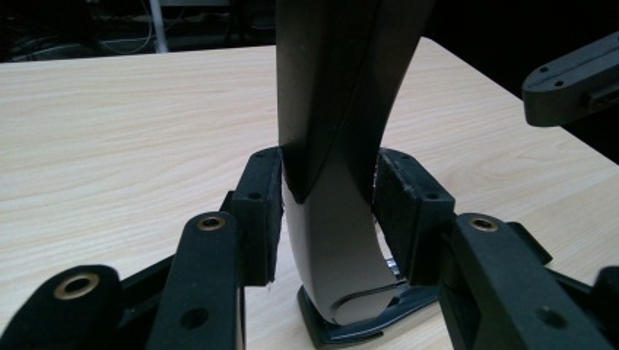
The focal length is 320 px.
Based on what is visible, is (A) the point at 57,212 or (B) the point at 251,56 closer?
(A) the point at 57,212

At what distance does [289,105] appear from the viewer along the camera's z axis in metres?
0.09

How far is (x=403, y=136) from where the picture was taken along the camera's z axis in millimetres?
403

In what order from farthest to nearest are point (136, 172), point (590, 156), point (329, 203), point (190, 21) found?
point (190, 21) → point (590, 156) → point (136, 172) → point (329, 203)

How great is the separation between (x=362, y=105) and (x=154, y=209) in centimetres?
25.0

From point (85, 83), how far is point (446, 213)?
17.43 inches

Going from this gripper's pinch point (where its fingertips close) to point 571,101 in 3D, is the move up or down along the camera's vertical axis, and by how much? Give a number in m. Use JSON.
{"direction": "up", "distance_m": 0.032}

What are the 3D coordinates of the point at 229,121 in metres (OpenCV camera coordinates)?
(-0.093, -0.063, 0.371)

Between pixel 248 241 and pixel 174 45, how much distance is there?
1.88 metres

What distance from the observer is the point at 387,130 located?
40.6cm

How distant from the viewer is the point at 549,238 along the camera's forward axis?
320mm

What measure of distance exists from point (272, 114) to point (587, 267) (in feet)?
1.20

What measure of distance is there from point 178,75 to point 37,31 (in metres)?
1.54

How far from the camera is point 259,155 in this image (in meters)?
0.10

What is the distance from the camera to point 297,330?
224mm

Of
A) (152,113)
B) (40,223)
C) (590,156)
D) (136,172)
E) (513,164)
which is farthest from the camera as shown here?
(590,156)

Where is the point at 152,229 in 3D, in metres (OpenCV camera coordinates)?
(-0.130, 0.045, 0.261)

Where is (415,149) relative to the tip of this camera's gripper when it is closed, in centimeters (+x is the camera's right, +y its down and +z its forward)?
(12.0, -3.4, 27.6)

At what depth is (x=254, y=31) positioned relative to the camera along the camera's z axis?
3.732ft

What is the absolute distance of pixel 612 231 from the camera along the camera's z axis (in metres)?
0.34

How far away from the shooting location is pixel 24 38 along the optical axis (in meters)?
1.42

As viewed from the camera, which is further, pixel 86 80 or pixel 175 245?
pixel 86 80

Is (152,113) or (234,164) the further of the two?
(152,113)

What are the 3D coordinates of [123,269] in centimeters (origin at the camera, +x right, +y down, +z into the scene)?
(-13.9, 7.0, 23.5)

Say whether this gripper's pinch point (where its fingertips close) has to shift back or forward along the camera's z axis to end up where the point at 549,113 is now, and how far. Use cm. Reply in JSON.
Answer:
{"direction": "forward", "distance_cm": 2.0}

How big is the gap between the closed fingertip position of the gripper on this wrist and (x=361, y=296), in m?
0.08

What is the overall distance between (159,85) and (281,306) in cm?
31.6
